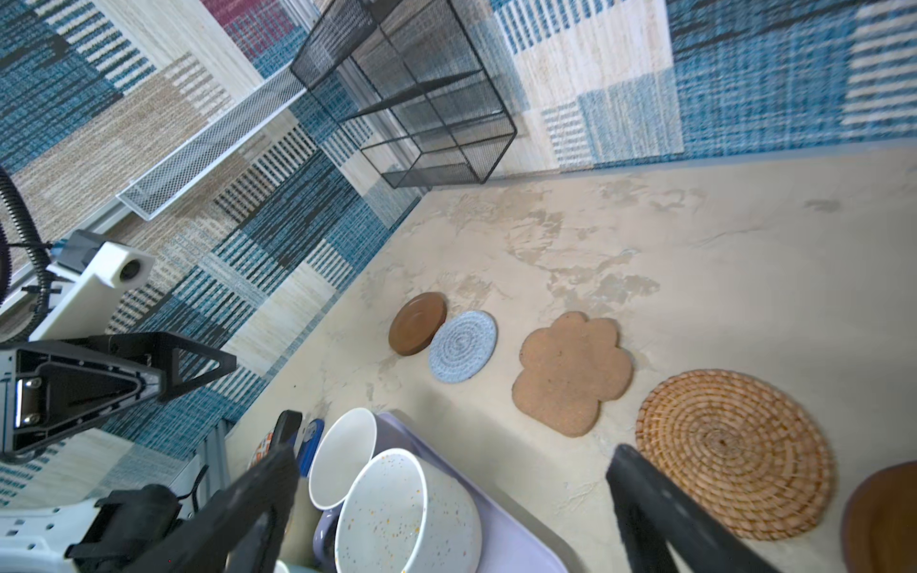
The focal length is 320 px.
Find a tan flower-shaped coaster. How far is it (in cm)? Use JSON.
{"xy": [578, 371], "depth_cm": 32.3}
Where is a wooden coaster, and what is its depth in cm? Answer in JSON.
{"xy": [418, 321], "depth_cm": 52.2}
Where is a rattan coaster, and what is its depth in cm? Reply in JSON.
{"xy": [727, 436], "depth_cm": 23.2}
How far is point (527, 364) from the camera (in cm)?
36.0
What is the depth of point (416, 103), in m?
0.696
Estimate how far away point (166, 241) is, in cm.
62.6
